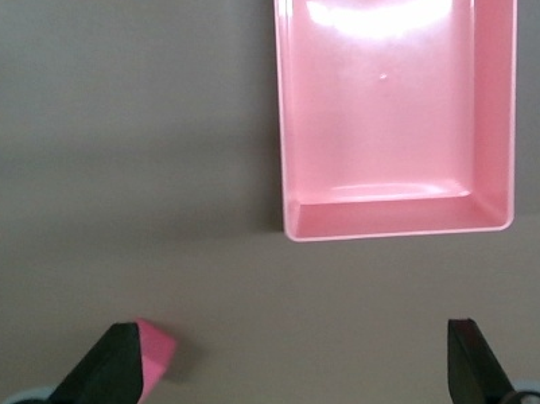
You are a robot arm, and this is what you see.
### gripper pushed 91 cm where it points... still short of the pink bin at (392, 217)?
Nope.

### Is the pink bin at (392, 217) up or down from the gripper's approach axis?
Down.

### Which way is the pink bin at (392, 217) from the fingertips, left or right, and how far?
Right by 8.7 cm.

